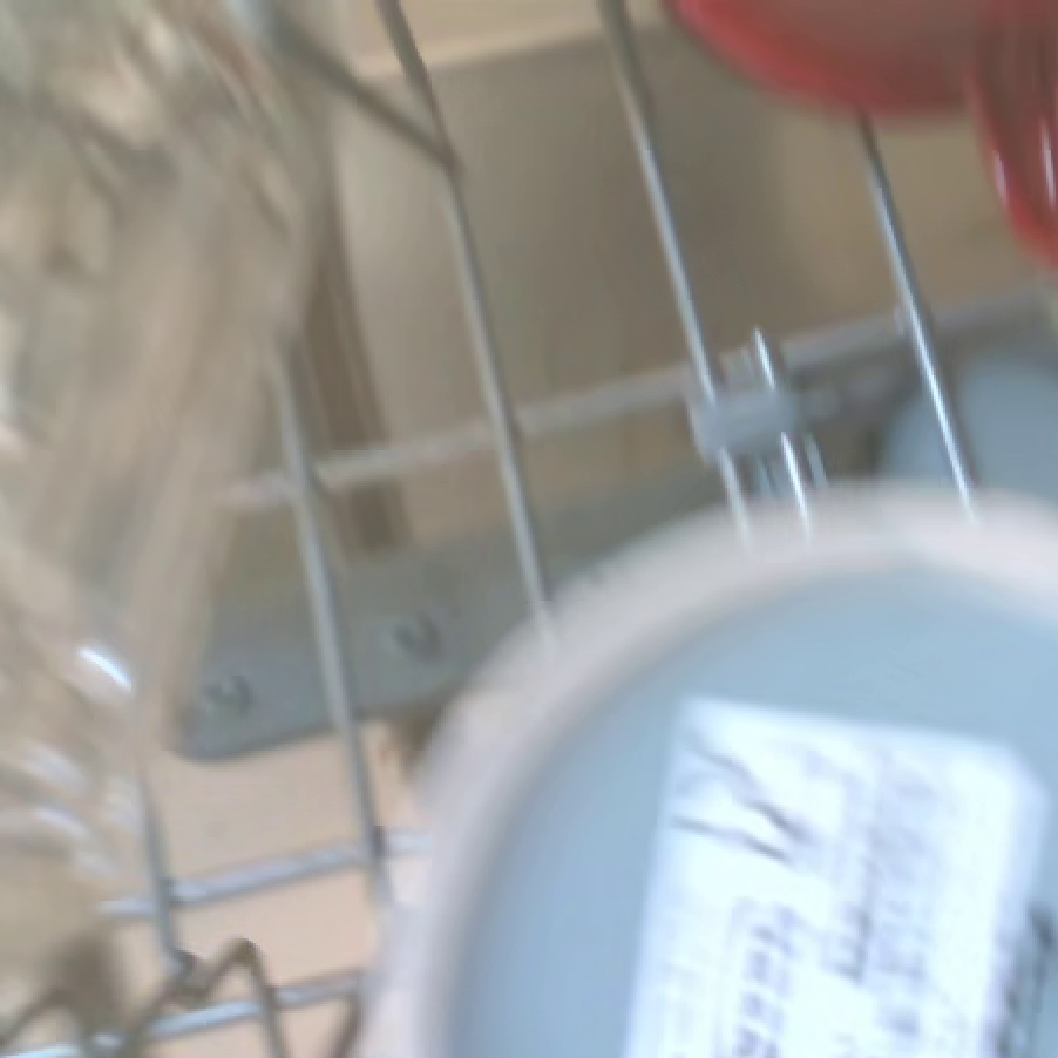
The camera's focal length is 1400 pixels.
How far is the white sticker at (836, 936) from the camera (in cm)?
10.7
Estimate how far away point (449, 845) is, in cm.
10.8
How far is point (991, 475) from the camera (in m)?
0.215
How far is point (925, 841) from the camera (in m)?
0.111
